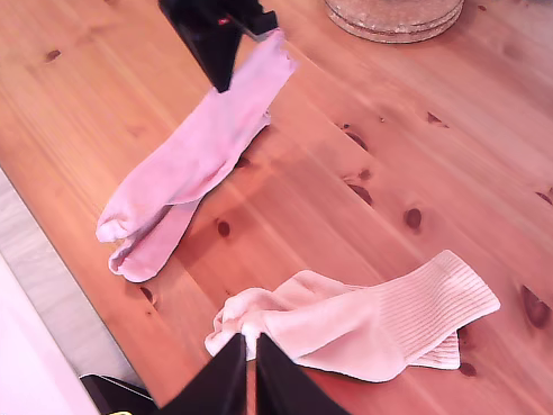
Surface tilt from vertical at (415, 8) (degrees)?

77 deg

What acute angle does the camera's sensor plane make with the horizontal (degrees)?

35 deg

